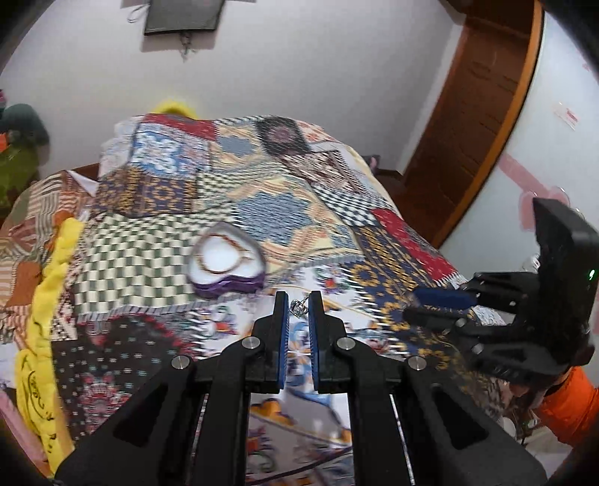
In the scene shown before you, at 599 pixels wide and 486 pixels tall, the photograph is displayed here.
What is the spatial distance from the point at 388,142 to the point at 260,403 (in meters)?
2.174

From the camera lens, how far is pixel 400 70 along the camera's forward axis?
52.19 inches

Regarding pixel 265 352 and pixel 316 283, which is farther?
pixel 316 283

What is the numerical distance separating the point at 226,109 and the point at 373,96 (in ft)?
3.593

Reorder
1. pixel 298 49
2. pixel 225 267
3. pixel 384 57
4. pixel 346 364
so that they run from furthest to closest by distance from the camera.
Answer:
pixel 384 57, pixel 298 49, pixel 225 267, pixel 346 364

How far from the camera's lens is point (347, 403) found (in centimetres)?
15.5

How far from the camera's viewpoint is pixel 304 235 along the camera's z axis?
0.341 m

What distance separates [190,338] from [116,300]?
0.370 feet

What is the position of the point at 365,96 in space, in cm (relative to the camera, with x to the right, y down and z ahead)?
(49.3, -109.1, 143.7)

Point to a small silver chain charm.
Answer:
(298, 307)

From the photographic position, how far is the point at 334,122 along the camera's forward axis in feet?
5.035

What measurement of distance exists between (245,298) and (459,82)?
229.4 cm

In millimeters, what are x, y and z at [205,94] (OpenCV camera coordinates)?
(-541, -842, 1044)

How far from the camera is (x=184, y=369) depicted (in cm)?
6.2

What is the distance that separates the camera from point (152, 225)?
311 millimetres

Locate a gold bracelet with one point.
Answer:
(221, 254)

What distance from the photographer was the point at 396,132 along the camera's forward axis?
5.959 ft

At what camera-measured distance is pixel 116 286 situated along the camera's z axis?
22.1 centimetres

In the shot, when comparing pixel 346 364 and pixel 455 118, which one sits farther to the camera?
pixel 455 118
